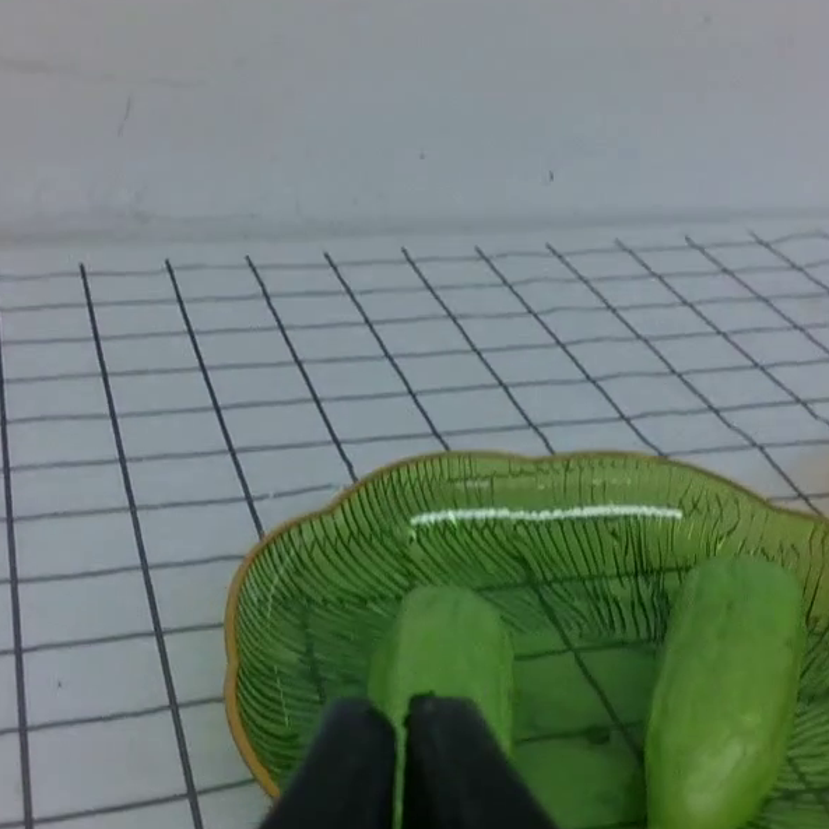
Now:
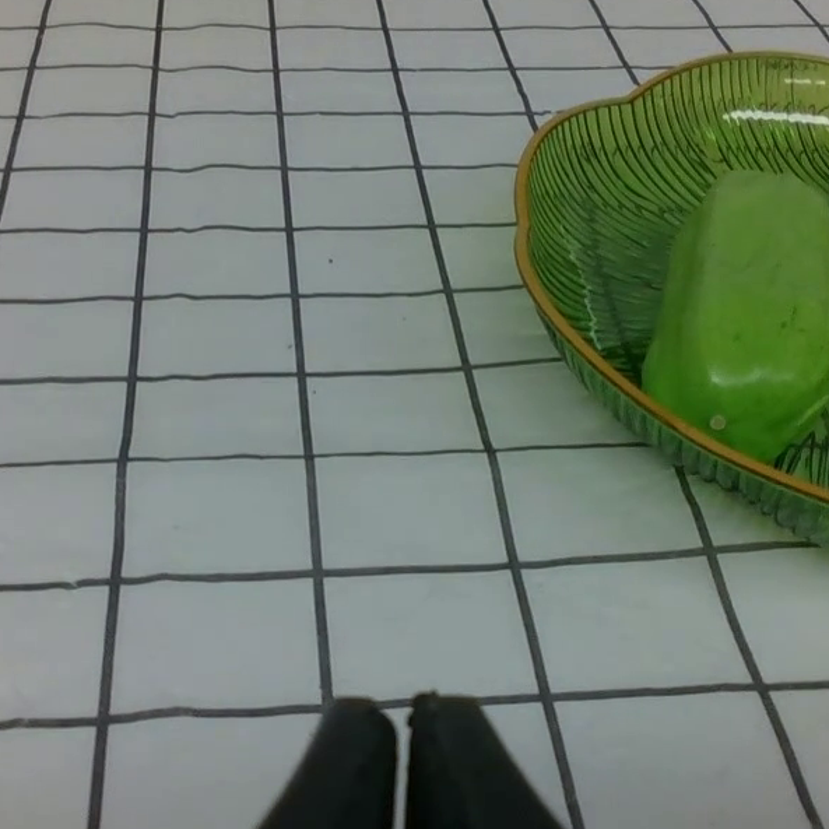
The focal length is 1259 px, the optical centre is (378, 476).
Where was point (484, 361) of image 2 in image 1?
[209, 784]
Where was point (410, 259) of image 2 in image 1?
[137, 672]
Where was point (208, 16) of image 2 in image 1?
out of view
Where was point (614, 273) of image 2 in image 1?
[326, 675]
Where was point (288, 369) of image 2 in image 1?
[15, 818]
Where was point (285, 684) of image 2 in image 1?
out of view
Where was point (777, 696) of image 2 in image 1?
out of view
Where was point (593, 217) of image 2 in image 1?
[304, 620]
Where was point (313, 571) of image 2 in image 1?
out of view
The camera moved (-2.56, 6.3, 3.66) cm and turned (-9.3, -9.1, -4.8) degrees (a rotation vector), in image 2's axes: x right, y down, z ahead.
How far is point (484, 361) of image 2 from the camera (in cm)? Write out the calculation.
Match in image 1: (209, 784)
Lens distortion: small
Corrected for the turn = (209, 784) rotated by (9.3, 9.1, 4.8) degrees = (396, 565)
Shift in y = 565 - 361 = 204 px
Pixels from centre = 565 - 476 = 89 px
Depth = (focal length * move down - pixels from centre * move ahead) / shift = (1259 * 6.3 - 89 * 3.66) / 204 = (7931.7 - 325.74) / 204 = 7605.96 / 204 = 37.3 cm
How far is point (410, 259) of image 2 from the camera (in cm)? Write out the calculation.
Match in image 1: (137, 672)
Lens distortion: small
Corrected for the turn = (137, 672) rotated by (9.3, 9.1, 4.8) degrees = (335, 452)
Shift in y = 452 - 259 = 193 px
Pixels from centre = 452 - 476 = -24 px
Depth = (focal length * move down - pixels from centre * move ahead) / shift = (1259 * 6.3 - (-24) * 3.66) / 193 = (7931.7 - (-87.84)) / 193 = 8019.54 / 193 = 41.6 cm
